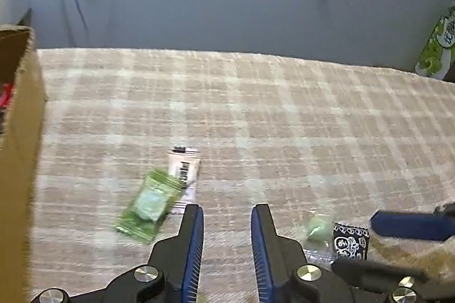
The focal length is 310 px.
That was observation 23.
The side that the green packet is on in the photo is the left.
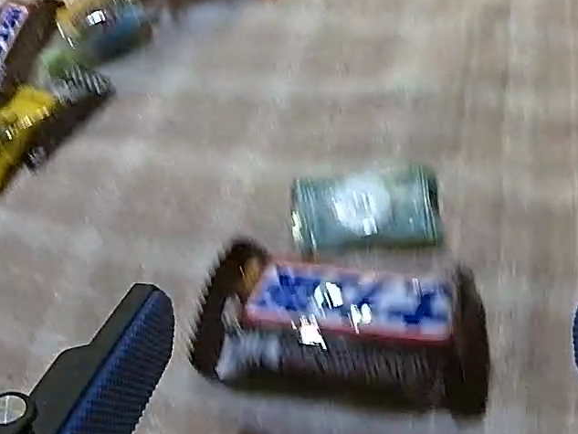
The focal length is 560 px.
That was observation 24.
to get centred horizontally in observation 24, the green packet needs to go left.
